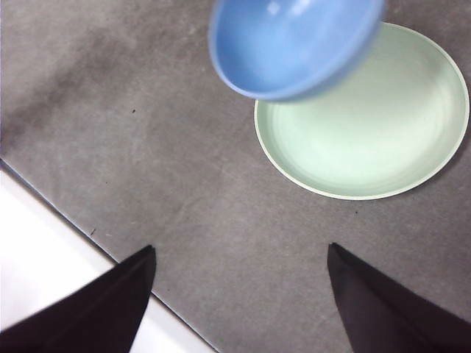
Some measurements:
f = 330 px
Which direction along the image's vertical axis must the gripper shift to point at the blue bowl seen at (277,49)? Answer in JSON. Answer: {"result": "up"}
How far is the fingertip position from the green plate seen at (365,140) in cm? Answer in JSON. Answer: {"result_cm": 25.9}
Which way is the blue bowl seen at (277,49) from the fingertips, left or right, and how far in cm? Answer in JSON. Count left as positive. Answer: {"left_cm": -3.3}
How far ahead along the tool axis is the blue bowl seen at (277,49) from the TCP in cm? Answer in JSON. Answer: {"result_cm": 22.8}
